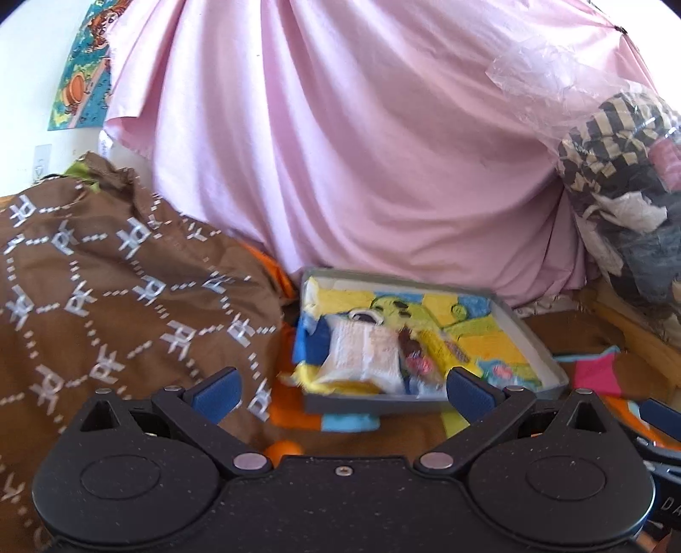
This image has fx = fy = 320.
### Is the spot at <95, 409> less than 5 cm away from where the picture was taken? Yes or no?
No.

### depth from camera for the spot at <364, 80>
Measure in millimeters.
About 427 mm.

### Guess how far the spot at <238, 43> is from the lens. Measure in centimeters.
About 35.4 cm.

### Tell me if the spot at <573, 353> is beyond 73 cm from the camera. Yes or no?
No.

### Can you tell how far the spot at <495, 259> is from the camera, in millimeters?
About 532 mm.

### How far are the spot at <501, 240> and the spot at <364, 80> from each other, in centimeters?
About 37.0 cm.

